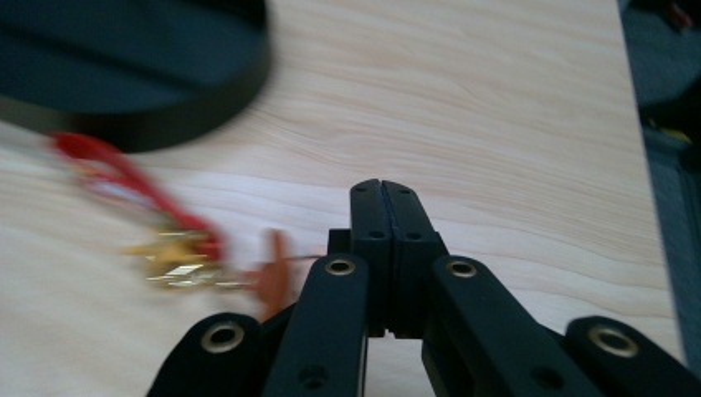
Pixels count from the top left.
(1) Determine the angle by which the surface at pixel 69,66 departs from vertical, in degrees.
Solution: 89°
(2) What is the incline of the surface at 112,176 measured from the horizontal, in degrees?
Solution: 34°
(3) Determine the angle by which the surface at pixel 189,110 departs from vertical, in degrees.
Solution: 3°
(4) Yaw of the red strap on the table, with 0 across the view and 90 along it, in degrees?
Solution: 36°
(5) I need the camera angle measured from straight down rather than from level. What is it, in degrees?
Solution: 34°
